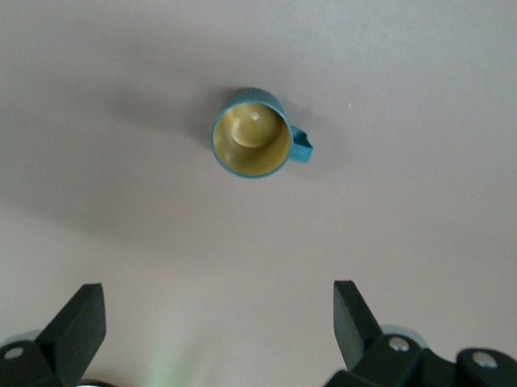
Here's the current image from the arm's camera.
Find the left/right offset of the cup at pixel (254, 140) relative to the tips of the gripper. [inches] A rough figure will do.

1 inch right

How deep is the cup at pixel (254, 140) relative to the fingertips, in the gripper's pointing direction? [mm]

319 millimeters

